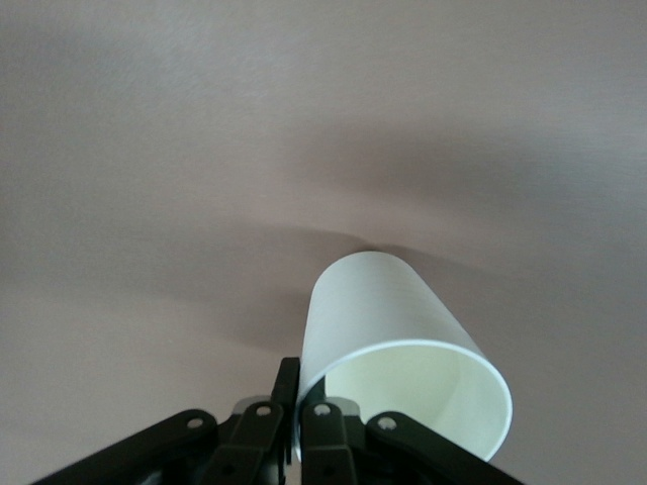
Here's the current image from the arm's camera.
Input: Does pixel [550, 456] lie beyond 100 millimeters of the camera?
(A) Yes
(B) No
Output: (A)
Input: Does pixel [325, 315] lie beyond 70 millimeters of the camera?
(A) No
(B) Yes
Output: (B)
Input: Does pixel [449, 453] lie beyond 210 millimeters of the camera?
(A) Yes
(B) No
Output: (B)
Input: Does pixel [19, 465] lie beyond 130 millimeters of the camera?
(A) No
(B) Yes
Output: (B)
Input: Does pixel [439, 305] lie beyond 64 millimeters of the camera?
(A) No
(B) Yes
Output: (B)
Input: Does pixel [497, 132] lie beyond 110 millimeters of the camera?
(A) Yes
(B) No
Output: (A)
